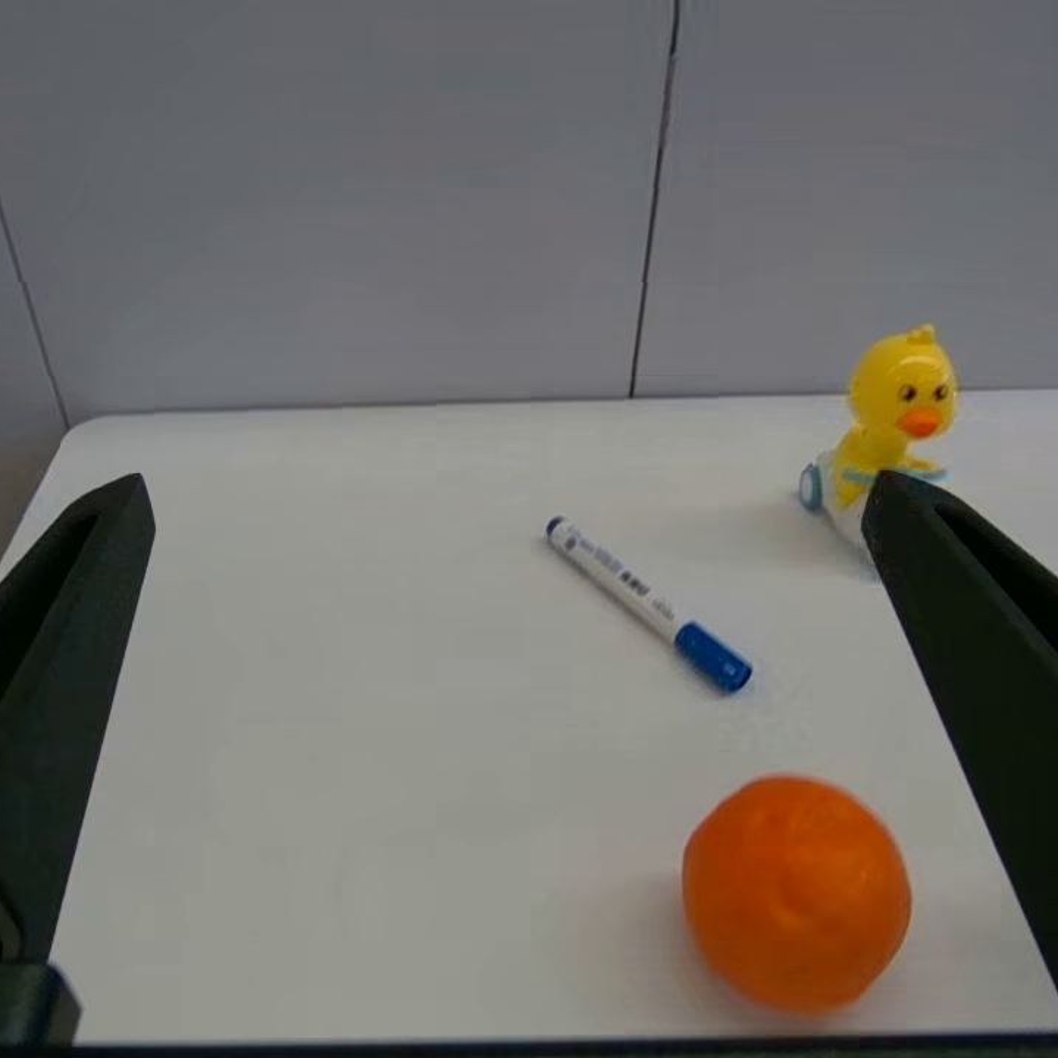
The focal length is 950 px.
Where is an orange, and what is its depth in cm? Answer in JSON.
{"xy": [798, 898], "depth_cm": 30.5}
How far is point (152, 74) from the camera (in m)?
0.54
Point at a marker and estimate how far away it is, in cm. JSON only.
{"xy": [713, 659], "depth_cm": 46.0}
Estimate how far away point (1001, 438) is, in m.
0.63
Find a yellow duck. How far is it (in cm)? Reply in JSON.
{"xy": [902, 384], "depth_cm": 48.1}
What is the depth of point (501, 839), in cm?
40.1
